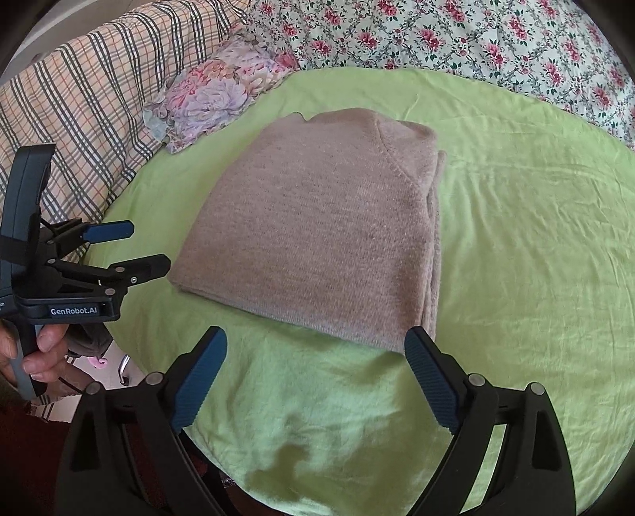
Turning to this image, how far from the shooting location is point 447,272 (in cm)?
19.5

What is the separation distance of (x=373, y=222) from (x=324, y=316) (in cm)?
8.4

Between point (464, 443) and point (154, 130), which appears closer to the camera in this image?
point (464, 443)

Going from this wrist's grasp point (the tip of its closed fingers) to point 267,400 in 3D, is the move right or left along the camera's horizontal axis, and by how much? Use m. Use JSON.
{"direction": "left", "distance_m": 0.037}

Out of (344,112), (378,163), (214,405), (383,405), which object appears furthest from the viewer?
(344,112)

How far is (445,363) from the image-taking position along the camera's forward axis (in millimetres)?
76

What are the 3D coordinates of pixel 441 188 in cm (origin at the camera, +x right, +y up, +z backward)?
(15.2, 8.8, -25.6)

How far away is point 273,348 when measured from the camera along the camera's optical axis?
17.6 cm

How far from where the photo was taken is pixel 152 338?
0.210 meters

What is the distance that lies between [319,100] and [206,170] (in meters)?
0.286

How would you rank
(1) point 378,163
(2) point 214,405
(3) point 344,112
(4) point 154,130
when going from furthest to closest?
(4) point 154,130, (3) point 344,112, (1) point 378,163, (2) point 214,405

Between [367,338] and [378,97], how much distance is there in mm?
468

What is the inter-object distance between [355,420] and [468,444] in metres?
0.117

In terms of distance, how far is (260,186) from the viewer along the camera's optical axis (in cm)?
22.1

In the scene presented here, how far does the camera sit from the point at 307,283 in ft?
0.571

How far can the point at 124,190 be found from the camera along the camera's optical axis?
456 mm

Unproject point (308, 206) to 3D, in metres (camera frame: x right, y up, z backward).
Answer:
(-0.006, 0.047, -0.204)

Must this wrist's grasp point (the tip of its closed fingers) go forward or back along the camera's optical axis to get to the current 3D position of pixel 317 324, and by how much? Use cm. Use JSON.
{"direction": "forward", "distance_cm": 3.3}

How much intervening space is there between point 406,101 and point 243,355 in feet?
1.608

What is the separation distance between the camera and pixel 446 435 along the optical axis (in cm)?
11.1

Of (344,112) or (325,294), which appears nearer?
(325,294)

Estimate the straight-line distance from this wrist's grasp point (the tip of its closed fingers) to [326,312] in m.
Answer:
0.033

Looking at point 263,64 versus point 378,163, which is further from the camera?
point 263,64

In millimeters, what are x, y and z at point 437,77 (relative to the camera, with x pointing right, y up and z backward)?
(267, 402, -367)

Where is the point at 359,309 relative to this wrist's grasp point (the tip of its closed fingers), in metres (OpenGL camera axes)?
(0.029, 0.005, -0.030)

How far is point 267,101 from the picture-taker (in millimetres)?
527

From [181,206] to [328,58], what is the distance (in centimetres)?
55.8
